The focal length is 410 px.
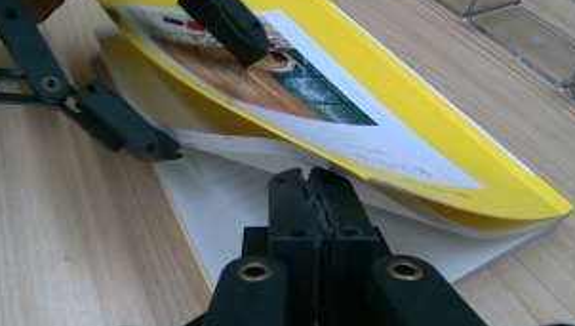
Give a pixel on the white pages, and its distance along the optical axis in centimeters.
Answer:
(231, 203), 18.6 centimeters

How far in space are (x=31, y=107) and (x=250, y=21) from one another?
0.452 ft

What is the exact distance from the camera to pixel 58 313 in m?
0.150

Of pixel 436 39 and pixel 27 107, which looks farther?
pixel 436 39

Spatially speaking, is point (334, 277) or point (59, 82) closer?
point (334, 277)

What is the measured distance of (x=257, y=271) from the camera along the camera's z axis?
72mm

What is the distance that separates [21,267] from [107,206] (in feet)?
0.134

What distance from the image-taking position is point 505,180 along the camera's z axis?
18.4cm

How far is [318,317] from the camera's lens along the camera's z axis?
0.079 m

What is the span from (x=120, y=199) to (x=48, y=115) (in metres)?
0.075

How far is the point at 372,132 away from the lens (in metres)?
0.183

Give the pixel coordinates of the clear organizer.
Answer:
(555,10)

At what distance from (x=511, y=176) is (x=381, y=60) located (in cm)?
9.6

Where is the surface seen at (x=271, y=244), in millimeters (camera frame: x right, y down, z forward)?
(-3, 15, 76)

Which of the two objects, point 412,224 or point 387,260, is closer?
point 387,260

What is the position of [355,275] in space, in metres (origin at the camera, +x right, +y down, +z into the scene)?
(0.012, 0.021, 0.076)

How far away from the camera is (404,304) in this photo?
6.3 cm

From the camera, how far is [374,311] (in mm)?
70

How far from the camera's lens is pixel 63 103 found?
138mm
